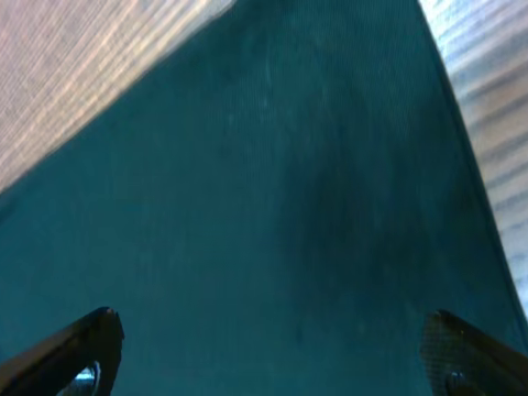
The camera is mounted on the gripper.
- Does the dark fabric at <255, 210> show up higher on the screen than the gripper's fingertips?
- yes
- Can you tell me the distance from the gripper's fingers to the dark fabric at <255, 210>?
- 9.0 cm
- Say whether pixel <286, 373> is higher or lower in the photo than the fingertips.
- lower
